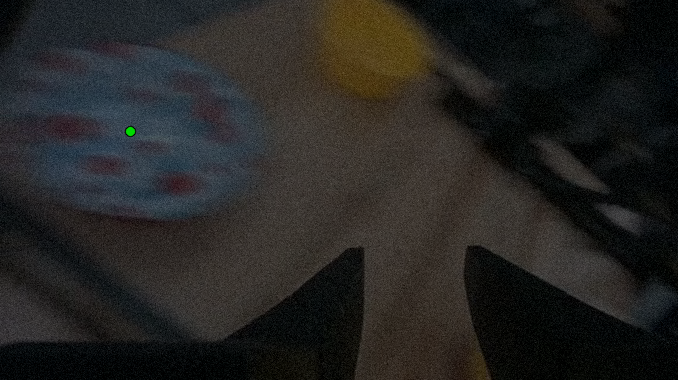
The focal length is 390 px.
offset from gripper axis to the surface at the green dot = 17.8 centimeters left and 1.1 centimeters up
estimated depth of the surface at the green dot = 25.3 centimeters
